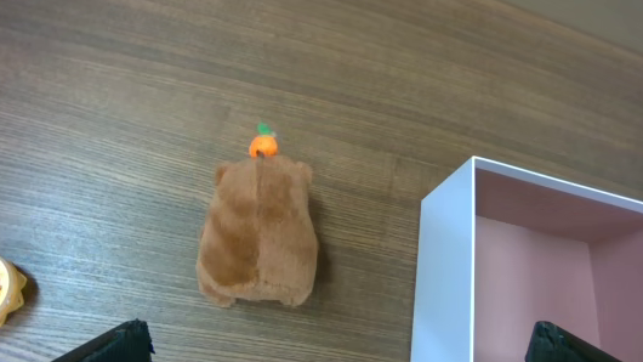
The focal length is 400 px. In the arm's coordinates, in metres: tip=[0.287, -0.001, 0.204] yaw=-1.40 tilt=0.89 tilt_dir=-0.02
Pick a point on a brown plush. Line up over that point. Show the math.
Brown plush: pixel (256, 266)
Going straight down, the gripper lands at: (270, 361)
Error right in the image ≈ -0.017 m
Error up in the image ≈ 0.052 m
Image right, in the arm's axes = (cos(yaw), sin(yaw)) = (cos(-1.40), sin(-1.40)) = (0.170, -0.985)
Image up, in the arm's axes = (-sin(yaw), cos(yaw)) = (0.985, 0.170)
Move = error right × image right + error up × image up = -0.017 × (0.170, -0.985) + 0.052 × (0.985, 0.170) = (0.048, 0.026) m
New position = tip + move = (0.287, -0.001) + (0.048, 0.026) = (0.335, 0.025) m
Distance to move = √(0.048² + 0.026²) = 0.055 m
Lined up already (within 0.02 m)? 0.055 ≥ 0.02, so no
